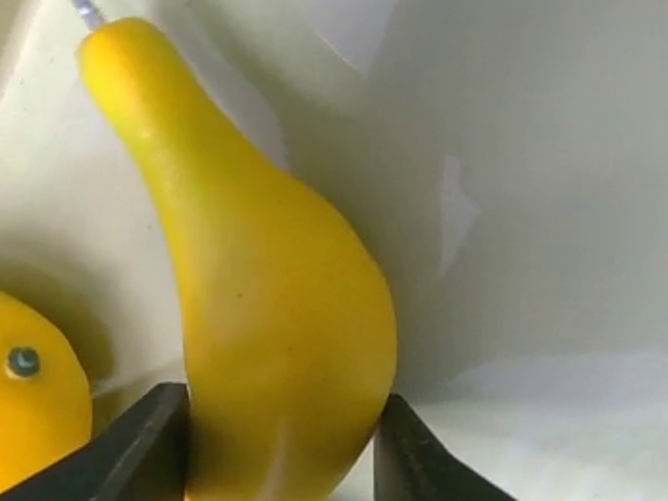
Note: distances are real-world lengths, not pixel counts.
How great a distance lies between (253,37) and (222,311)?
42mm

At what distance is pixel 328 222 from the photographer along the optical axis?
0.12m

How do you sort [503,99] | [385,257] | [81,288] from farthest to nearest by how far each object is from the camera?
[81,288] > [385,257] > [503,99]

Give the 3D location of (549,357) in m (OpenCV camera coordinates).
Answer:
(0.037, 0.019, 0.130)

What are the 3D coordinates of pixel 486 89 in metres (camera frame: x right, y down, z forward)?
(0.021, -0.022, 0.107)

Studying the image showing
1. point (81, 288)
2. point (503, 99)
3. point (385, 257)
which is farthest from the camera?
point (81, 288)

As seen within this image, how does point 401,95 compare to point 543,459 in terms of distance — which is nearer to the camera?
point 401,95

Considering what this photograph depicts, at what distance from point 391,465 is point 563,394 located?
0.136 feet

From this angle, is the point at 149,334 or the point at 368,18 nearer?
the point at 368,18

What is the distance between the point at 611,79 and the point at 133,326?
0.11 metres

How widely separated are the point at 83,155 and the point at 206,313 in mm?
49

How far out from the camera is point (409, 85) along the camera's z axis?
0.366ft

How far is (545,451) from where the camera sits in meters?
0.14

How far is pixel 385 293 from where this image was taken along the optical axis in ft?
0.42

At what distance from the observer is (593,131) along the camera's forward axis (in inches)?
4.13

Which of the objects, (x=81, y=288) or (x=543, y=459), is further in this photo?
(x=81, y=288)

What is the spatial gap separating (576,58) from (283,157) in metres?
0.05

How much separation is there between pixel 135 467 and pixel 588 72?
0.08 meters

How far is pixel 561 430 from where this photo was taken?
0.14 meters

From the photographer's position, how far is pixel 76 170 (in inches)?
5.82

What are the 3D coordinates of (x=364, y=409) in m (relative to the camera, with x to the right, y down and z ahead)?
(0.005, 0.026, 0.123)

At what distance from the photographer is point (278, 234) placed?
11.3cm

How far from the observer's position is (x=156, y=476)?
0.11 meters
